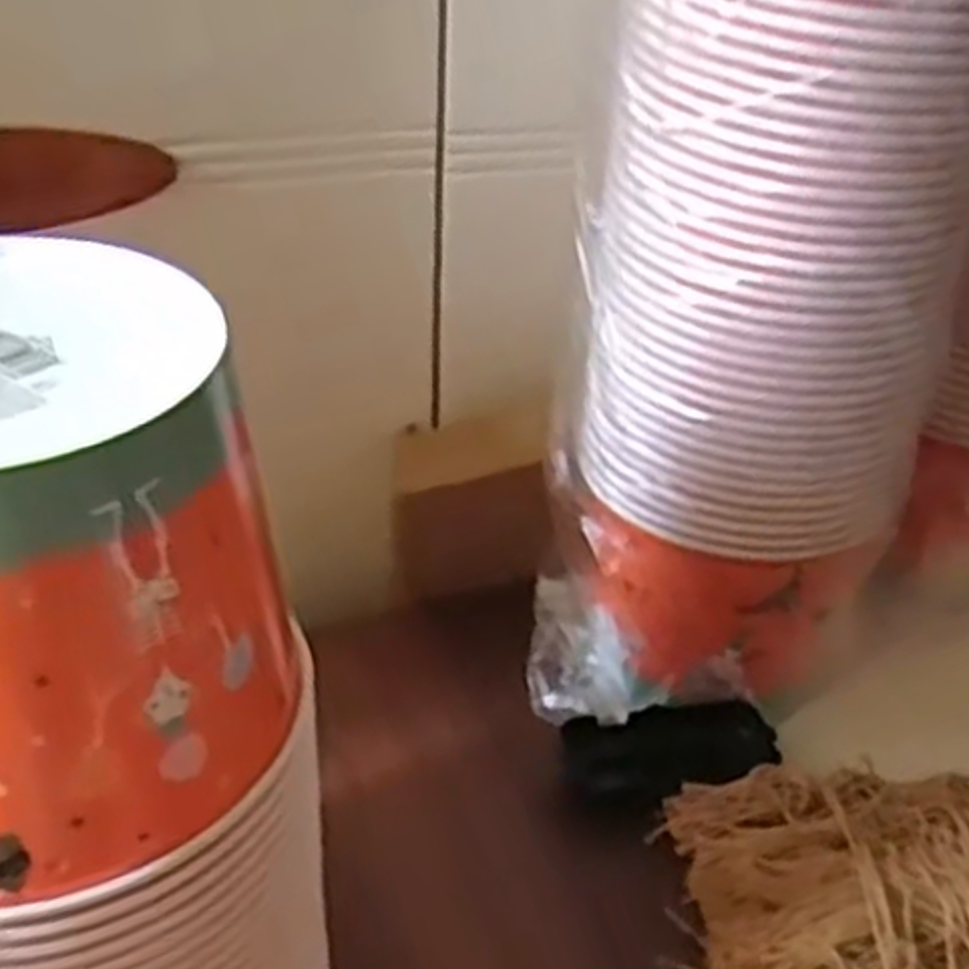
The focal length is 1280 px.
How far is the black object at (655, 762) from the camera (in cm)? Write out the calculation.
Edges: (560, 771), (777, 738)
Real size ≈ 11.1 cm
Size in pixels = √((777 - 560)² + (771 - 738)²) = 219 px
Distance from the camera = focal length × real size / size in pixels = 1280 × 11.1 / 219 = 64.9 cm
